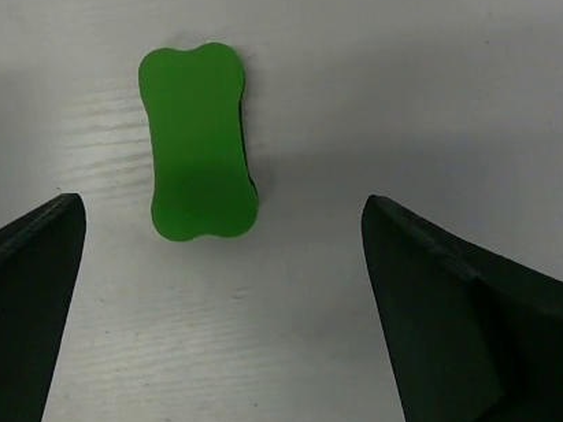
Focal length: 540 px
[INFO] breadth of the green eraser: 33 millimetres
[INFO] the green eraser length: 67 millimetres
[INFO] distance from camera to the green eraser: 194 millimetres
